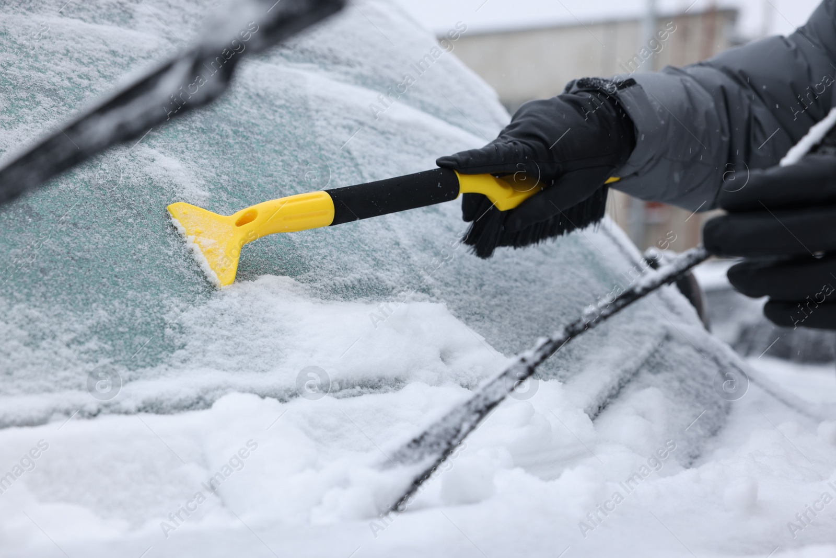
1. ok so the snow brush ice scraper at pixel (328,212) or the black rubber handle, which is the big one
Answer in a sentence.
That would be the snow brush ice scraper.
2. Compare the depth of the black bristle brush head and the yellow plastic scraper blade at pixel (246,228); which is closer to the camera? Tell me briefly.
the yellow plastic scraper blade
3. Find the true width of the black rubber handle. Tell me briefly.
About 37 millimetres across.
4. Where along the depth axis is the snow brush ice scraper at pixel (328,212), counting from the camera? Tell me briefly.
Close to 832 millimetres.
